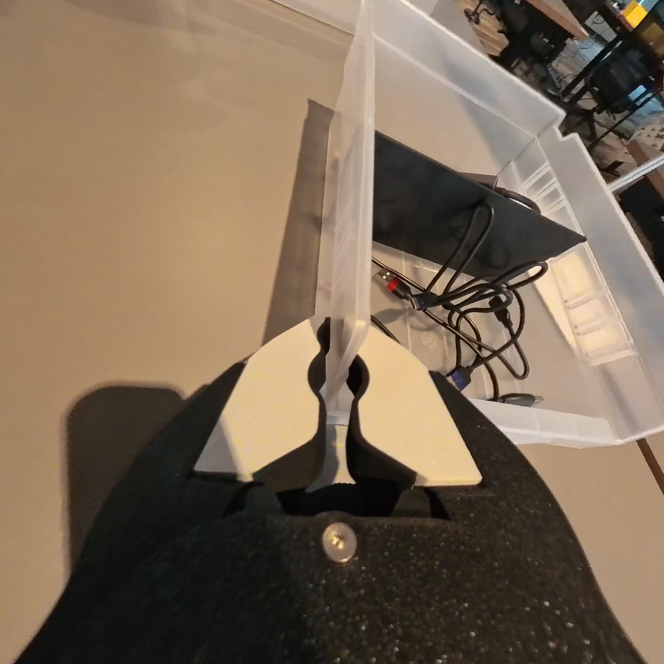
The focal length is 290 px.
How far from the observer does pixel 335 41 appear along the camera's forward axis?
0.37 m

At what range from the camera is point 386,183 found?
0.20 metres

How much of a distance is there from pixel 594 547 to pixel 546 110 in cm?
38.5

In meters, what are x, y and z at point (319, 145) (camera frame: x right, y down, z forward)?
(-0.012, -0.176, 0.280)

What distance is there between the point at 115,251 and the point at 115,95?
130 millimetres

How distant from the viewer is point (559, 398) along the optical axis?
26.7 cm

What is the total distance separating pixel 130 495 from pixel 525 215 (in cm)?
27.2

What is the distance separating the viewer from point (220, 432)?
7.2cm

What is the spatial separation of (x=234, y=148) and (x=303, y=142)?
69mm

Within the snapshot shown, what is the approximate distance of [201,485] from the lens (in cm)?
6.1

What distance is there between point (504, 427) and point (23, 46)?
1.257 feet

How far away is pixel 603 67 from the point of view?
2.91m

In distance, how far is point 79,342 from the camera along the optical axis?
14.7 centimetres

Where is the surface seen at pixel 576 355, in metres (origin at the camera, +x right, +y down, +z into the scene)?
(0.259, 0.024, 0.306)

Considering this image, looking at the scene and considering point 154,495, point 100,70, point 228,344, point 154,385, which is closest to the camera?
point 154,495

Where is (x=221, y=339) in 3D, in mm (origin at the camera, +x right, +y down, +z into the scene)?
(-65, 5, 175)

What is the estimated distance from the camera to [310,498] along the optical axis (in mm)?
159

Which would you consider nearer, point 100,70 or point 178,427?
point 178,427

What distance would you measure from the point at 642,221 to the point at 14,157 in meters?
1.86

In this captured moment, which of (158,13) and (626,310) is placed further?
(158,13)

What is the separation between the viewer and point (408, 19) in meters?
0.23

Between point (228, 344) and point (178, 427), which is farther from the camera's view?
point (228, 344)

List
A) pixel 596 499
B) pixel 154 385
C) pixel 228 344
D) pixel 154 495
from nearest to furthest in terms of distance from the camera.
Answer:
pixel 154 495
pixel 154 385
pixel 228 344
pixel 596 499
